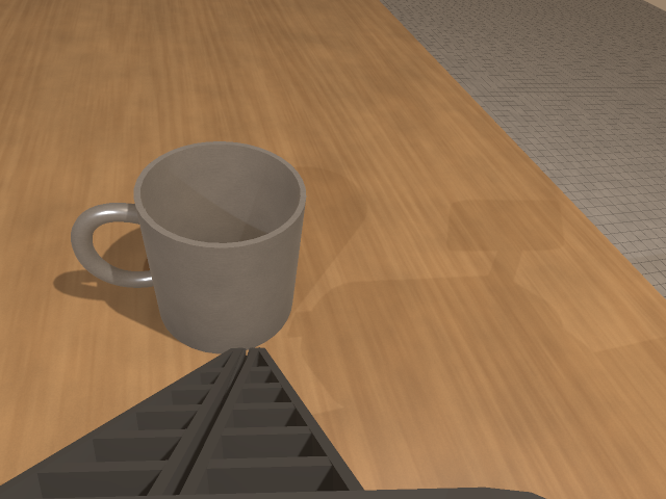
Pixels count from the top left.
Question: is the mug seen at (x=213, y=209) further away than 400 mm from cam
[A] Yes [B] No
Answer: B

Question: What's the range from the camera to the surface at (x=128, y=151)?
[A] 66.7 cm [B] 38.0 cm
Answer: B

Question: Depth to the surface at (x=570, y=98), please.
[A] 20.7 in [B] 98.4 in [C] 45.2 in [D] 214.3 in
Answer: B

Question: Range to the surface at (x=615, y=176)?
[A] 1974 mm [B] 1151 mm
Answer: A

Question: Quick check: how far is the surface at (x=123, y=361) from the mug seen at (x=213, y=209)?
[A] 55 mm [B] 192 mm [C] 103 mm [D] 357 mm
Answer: C

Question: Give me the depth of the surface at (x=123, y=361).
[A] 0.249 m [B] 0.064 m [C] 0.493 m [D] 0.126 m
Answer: A

